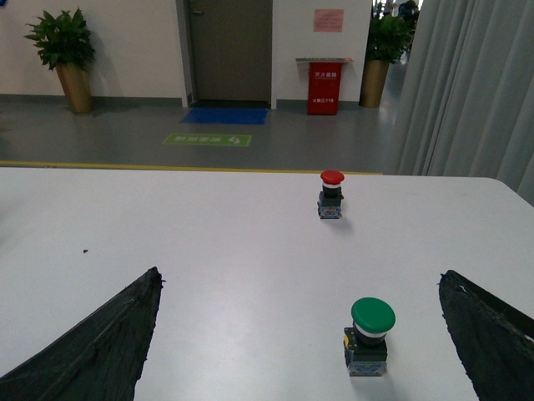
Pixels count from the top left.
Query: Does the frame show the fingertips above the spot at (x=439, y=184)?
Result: No.
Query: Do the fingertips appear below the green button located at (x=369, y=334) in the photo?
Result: No.
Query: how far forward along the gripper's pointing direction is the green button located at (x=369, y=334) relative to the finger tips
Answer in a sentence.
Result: The gripper's remaining advance to be level with the green button located at (x=369, y=334) is 11.4 centimeters.
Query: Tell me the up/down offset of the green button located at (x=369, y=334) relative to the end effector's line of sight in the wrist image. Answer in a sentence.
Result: Aligning the fingers with the green button located at (x=369, y=334), as seen in the wrist camera, takes a vertical move of 16.9 centimeters down.
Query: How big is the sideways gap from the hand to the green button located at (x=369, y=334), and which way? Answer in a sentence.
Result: The lateral move that lines the hand up with the green button located at (x=369, y=334) is 7.9 centimeters to the right.
